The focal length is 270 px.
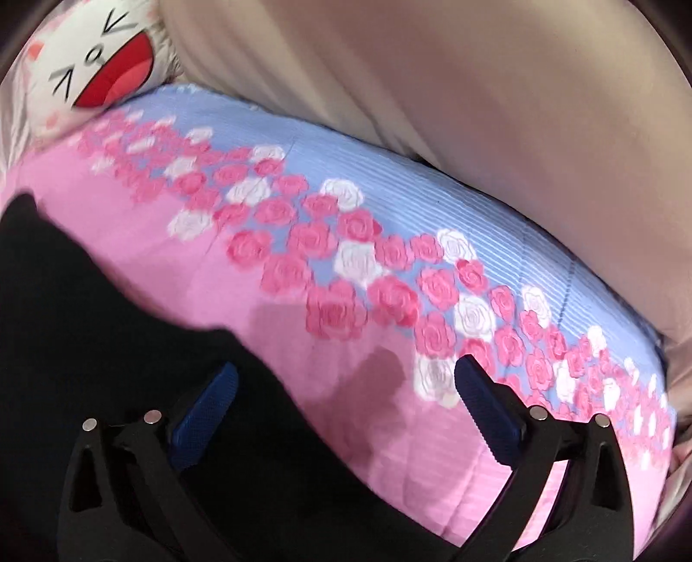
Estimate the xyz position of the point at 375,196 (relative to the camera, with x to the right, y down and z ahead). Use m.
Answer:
(0.026, -0.073, 0.220)

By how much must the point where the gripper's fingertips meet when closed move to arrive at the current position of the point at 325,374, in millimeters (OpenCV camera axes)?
(-11, 12, 6)

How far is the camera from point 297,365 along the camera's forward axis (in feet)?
0.442

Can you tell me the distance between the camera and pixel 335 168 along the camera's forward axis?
0.233 meters

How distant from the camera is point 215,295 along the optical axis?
0.474 ft

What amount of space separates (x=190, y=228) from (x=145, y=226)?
4.3 centimetres

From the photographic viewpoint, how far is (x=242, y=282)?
15.3 centimetres

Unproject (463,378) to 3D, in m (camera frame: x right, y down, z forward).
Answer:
(0.051, 0.042, 0.101)

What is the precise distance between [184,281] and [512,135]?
24.2 centimetres

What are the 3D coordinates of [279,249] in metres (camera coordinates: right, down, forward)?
(-0.043, -0.022, 0.172)

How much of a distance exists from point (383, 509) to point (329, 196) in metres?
0.219

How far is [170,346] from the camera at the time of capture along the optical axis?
0.397ft

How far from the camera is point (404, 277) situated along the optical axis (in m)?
0.179

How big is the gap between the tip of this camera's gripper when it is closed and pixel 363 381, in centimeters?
2.0

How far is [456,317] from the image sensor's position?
0.553 ft

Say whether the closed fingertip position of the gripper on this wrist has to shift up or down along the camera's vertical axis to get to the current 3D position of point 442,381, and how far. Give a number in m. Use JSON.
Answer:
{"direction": "down", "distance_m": 0.022}

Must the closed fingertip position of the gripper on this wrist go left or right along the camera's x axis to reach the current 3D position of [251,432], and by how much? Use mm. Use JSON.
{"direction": "left", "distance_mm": 46}

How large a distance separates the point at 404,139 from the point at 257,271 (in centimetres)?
18.7

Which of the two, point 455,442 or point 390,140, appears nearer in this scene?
point 455,442

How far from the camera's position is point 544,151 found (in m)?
0.130

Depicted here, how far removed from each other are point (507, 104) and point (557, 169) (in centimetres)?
6.0

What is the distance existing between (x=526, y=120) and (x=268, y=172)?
210mm

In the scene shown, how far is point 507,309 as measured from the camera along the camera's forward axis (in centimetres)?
18.0

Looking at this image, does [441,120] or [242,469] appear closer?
[242,469]

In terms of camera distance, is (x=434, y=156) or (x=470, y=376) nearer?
(x=470, y=376)

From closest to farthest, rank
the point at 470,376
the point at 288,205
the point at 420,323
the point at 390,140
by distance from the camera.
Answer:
1. the point at 470,376
2. the point at 420,323
3. the point at 288,205
4. the point at 390,140

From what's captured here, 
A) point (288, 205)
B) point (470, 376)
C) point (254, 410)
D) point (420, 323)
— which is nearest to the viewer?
point (470, 376)
